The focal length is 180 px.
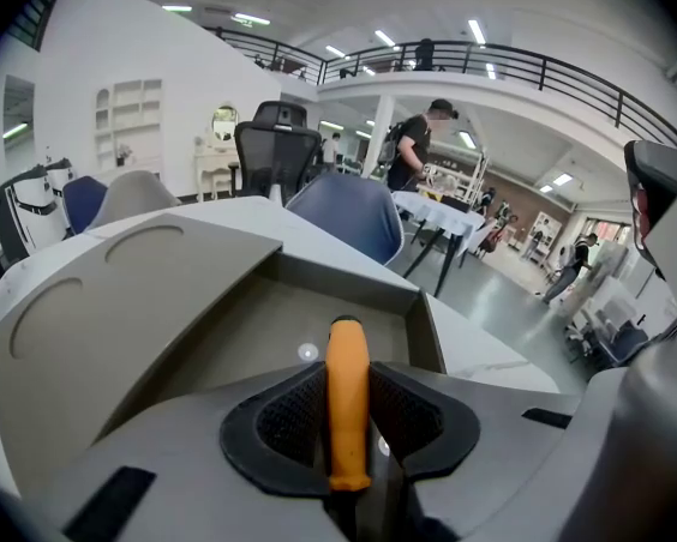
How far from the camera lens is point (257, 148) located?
35.99 inches

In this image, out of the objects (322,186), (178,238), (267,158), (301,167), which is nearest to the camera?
(178,238)

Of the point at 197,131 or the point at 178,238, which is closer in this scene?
the point at 178,238

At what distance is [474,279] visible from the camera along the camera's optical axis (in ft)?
6.617

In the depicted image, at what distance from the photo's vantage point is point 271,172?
108.3 cm

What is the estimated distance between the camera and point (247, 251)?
5.84 inches

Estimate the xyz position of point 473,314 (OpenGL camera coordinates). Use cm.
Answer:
(124.5, -40.0, -141.7)

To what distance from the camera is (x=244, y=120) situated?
2.252 metres

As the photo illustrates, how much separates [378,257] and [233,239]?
1.992ft

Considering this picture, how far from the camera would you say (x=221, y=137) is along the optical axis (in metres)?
2.167

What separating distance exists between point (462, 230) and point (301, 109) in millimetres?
1235

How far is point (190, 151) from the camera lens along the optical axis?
1.949 m

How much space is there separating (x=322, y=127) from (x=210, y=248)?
692.6 centimetres

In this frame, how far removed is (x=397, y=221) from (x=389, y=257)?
0.460 ft

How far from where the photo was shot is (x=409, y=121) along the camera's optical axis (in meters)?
1.216

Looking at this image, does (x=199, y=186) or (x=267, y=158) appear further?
(x=199, y=186)

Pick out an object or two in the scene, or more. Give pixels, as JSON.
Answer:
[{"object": "open grey container", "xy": [261, 329]}, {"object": "orange-handled screwdriver", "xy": [348, 389]}]

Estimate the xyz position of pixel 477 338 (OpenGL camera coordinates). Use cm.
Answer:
(15.9, -7.8, -17.1)
